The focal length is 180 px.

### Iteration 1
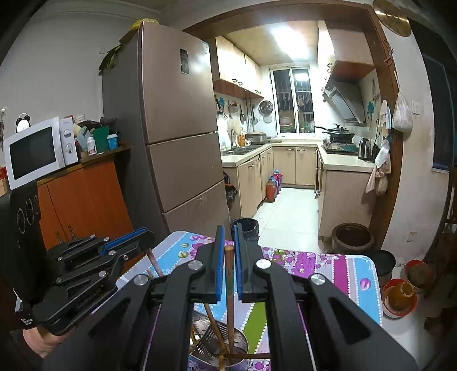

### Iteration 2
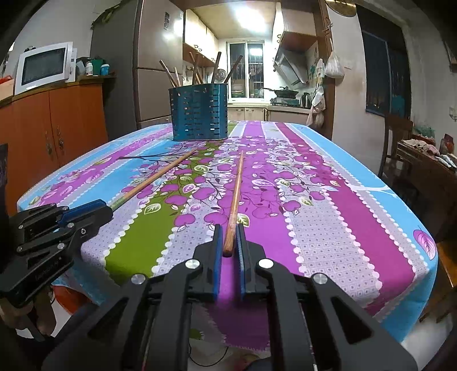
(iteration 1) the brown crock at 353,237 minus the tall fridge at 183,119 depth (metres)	0.33
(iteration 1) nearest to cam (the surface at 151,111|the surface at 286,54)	surface at 151,111
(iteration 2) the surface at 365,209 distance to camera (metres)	0.15
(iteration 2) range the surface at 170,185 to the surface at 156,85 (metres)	1.09
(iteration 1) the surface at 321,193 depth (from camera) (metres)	1.62
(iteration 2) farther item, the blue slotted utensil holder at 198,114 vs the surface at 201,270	blue slotted utensil holder at 198,114
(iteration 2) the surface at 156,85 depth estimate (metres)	0.95
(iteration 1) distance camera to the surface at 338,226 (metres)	1.26
